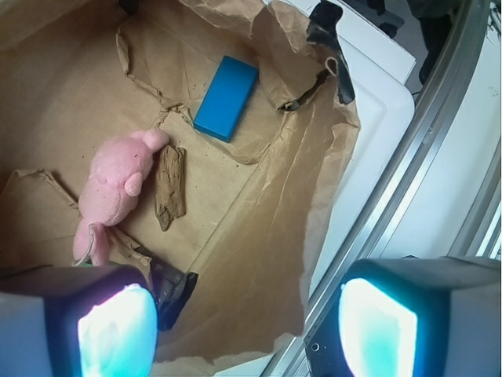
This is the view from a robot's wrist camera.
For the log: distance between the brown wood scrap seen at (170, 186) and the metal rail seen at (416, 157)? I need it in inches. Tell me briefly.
My estimate is 8 inches.
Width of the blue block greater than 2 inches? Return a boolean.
False
